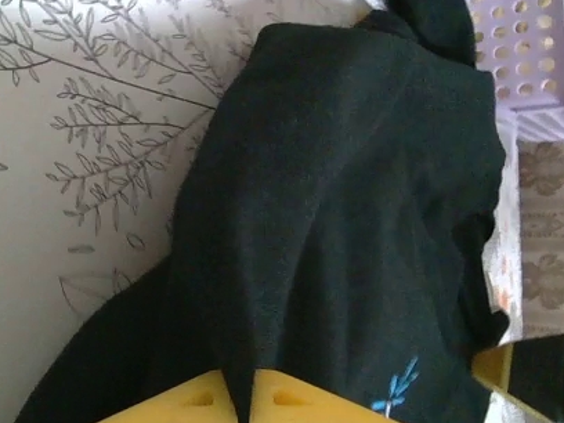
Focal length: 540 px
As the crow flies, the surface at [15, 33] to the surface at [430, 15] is 25cm.
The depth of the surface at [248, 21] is 20cm.
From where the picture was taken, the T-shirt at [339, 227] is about 22cm away.
